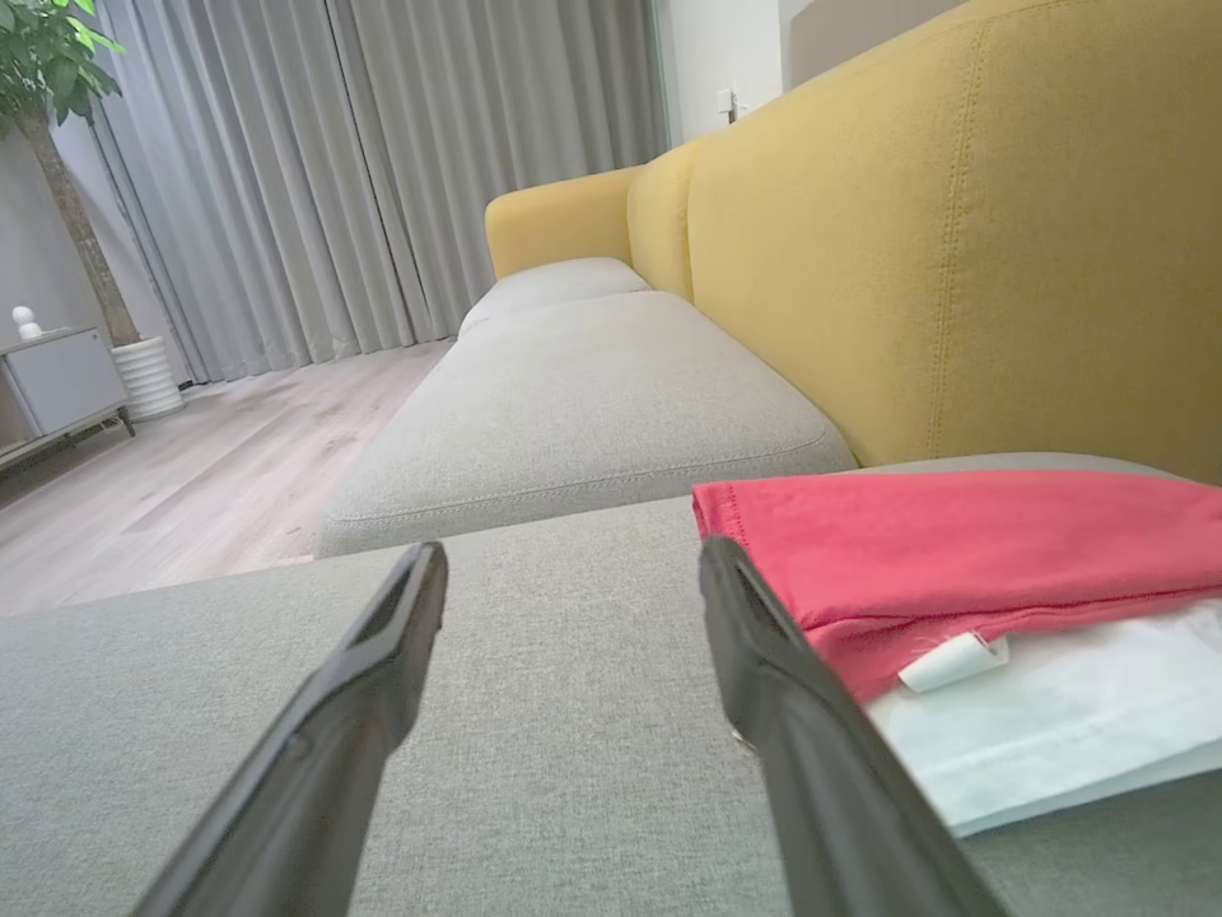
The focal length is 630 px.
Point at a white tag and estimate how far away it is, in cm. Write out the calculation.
Pixel: (962, 657)
Opposite edges: (900, 679), (1005, 641)
Span in pixels = √((1005 - 900)² + (679 - 641)²) = 112 px
True span ≈ 3.4 cm
Distance = focal length × true span / span in pixels = 630 × 3.4 / 112 = 19.1 cm
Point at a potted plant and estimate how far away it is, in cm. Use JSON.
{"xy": [7, 49], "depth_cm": 231.5}
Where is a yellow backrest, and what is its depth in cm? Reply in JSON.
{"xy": [990, 218], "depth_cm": 46.8}
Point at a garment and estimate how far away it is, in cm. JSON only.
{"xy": [905, 558], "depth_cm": 22.9}
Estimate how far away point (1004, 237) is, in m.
0.470
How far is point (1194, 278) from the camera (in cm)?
47.0
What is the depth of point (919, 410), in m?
0.561
